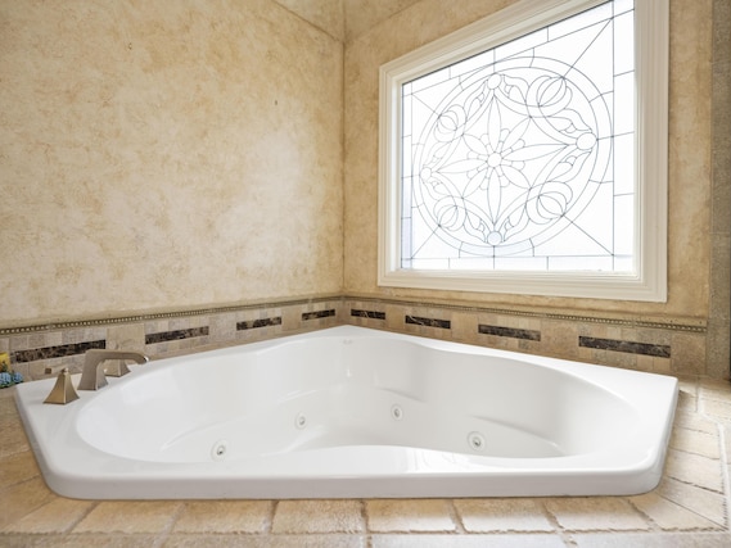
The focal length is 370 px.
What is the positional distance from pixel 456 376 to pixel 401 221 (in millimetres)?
1019

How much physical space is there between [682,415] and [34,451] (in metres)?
1.64

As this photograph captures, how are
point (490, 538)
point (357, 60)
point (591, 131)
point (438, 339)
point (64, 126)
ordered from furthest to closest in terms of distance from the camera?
1. point (357, 60)
2. point (438, 339)
3. point (591, 131)
4. point (64, 126)
5. point (490, 538)

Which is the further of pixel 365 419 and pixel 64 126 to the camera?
pixel 365 419

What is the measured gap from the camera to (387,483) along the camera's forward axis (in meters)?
0.67

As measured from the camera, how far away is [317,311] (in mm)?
2325

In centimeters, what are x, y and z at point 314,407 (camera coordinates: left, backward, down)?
(26, -186, 67)

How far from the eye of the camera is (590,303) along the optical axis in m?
1.59

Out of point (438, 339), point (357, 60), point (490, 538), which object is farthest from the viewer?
point (357, 60)

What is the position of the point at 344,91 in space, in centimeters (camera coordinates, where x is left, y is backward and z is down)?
(14, -249, -122)

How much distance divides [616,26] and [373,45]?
4.29 ft

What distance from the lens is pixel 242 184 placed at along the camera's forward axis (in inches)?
75.6

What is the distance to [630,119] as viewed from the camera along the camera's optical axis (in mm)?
1546

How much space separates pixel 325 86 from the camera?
2368mm

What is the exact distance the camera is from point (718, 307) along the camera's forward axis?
52.4 inches

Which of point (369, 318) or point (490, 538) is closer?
point (490, 538)

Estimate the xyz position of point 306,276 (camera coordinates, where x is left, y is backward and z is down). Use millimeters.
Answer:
(367, -2263, 16)

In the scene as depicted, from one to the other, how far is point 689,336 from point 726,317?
0.40ft

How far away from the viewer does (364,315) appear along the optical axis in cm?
237

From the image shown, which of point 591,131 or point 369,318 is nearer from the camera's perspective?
point 591,131

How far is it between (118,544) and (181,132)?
1617 mm

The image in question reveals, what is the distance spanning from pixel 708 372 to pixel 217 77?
93.6 inches

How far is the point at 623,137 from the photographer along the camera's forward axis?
5.15 ft
